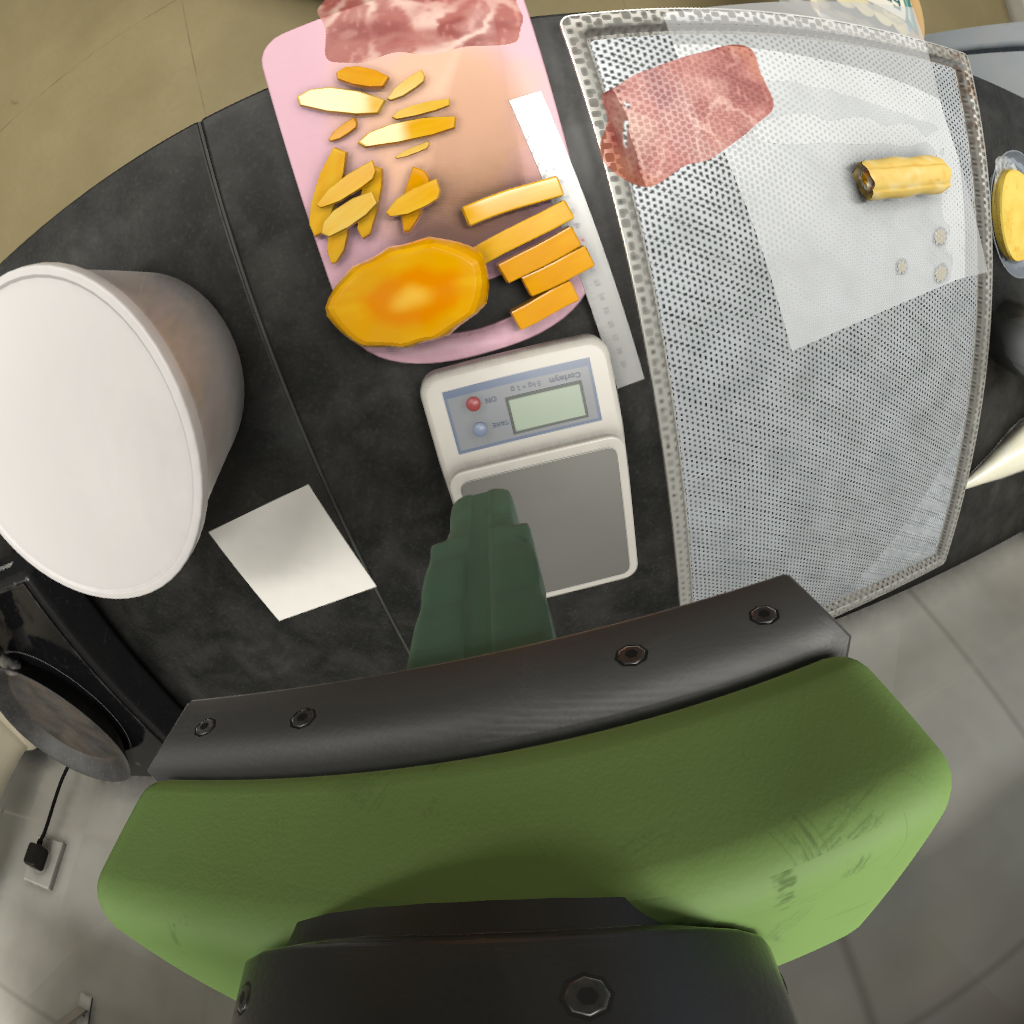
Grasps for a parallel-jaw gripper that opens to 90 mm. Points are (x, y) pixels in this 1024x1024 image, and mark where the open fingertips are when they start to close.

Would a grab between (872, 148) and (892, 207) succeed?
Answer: Yes

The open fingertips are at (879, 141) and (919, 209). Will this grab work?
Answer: Yes

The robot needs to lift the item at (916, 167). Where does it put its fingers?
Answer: [[893, 143], [905, 208]]

